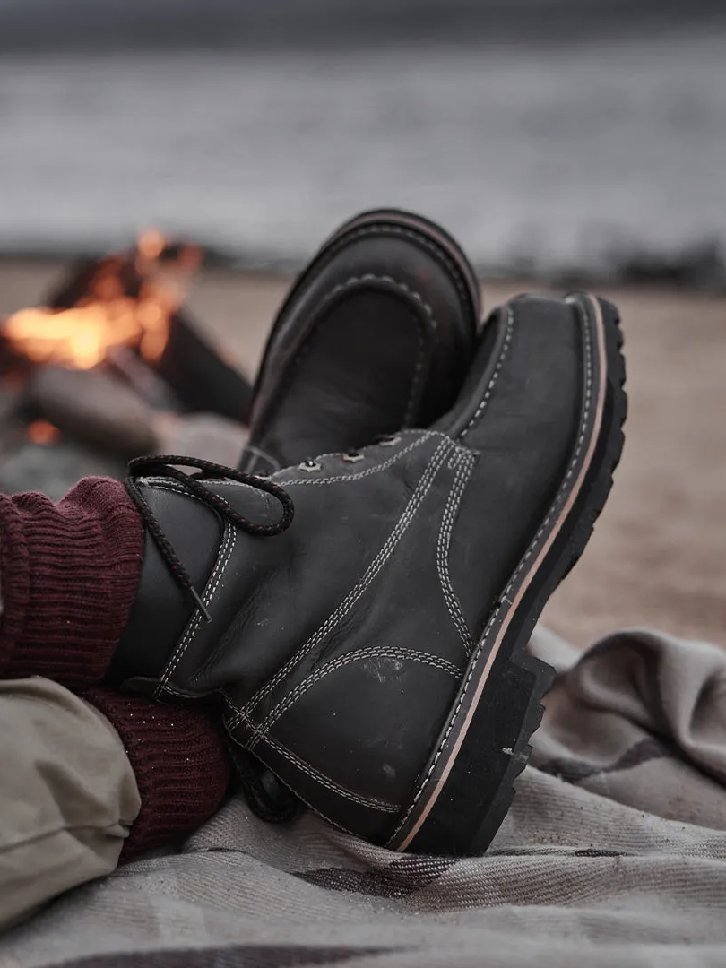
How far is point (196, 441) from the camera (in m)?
2.307
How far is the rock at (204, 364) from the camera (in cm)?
285.2
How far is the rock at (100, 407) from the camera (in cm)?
238.3
